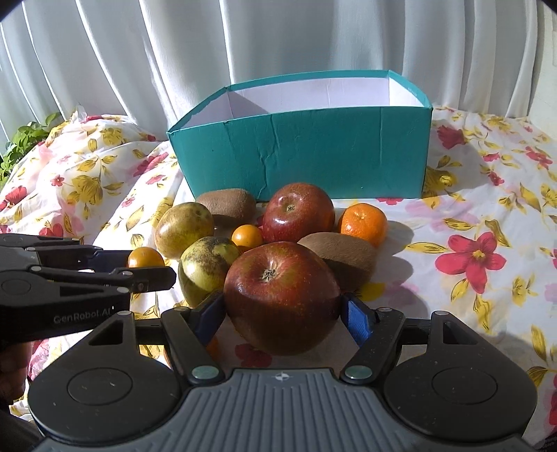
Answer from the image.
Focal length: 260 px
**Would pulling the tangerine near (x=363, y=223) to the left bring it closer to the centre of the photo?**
yes

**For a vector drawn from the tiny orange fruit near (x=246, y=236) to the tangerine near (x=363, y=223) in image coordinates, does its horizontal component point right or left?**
right

